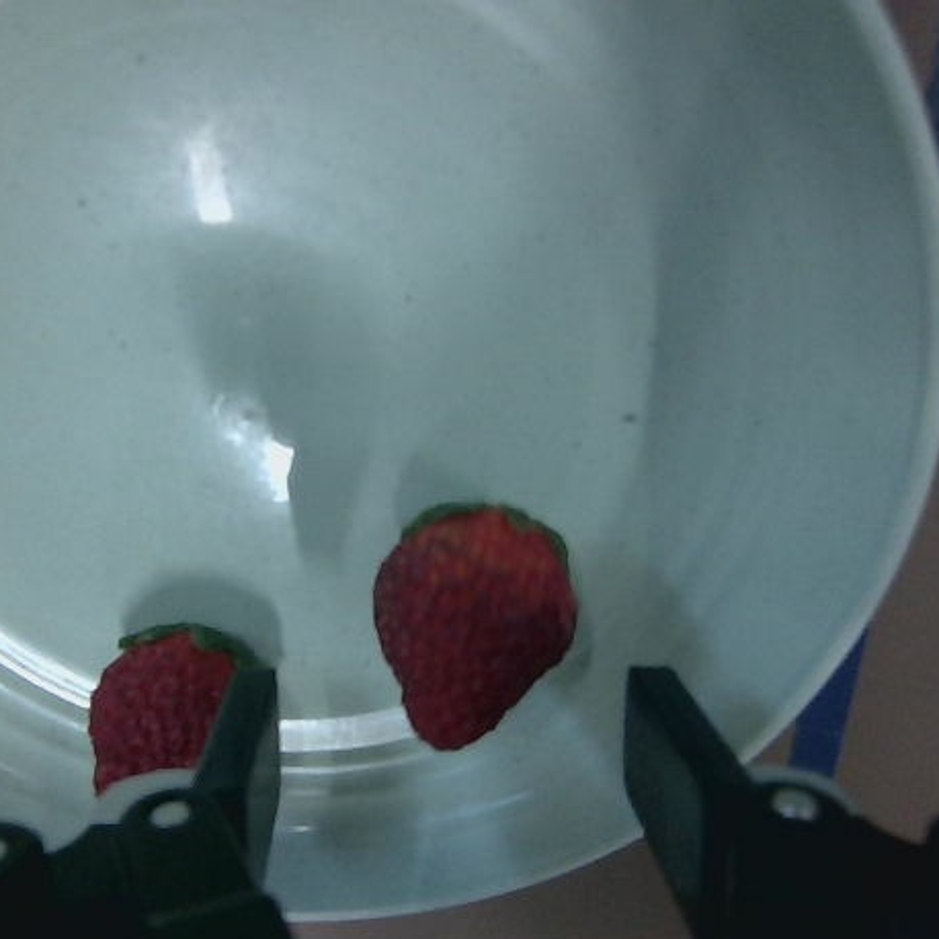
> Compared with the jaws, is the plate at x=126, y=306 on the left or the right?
My answer: left.
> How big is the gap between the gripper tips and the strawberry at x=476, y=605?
My estimate: 20 millimeters.
